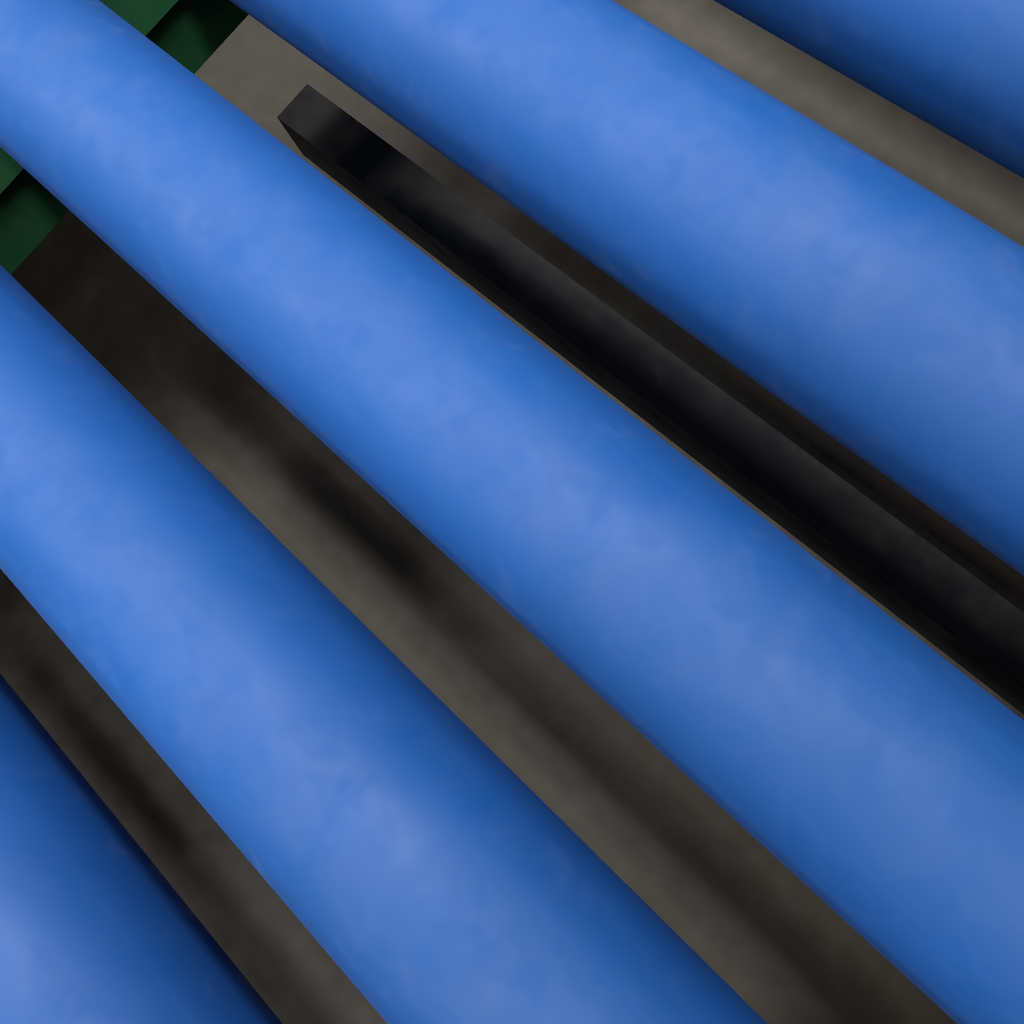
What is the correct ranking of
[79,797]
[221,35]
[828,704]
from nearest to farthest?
1. [828,704]
2. [79,797]
3. [221,35]

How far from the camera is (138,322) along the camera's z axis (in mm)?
1600

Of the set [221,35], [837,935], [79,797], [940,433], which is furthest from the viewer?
[837,935]

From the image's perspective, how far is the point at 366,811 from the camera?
0.500 metres

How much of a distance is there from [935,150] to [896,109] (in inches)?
4.01

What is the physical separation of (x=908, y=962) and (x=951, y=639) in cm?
41.4

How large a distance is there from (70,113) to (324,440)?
34.4cm

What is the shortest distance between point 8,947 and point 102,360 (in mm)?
1305

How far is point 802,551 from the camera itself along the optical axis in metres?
0.523

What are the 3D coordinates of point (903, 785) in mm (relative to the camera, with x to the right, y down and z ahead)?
(215, 150, 446)

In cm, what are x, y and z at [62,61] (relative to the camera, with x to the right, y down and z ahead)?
(-37.3, -37.3, 67.2)

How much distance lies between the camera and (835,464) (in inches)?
50.81

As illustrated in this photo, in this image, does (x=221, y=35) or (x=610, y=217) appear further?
(x=221, y=35)

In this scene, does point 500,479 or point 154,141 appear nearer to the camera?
point 500,479

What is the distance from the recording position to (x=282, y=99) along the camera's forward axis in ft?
5.393

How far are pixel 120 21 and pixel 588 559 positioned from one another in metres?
0.651

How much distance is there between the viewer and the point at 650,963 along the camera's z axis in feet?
1.595

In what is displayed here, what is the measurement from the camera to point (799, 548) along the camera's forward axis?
52.4cm

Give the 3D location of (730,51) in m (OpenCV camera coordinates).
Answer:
(0.398, -0.838, 1.474)

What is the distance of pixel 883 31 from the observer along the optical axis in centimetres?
60.0

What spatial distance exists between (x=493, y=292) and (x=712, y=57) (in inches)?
32.89

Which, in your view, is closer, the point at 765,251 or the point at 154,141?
the point at 765,251

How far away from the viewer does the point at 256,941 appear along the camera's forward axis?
1.311 metres
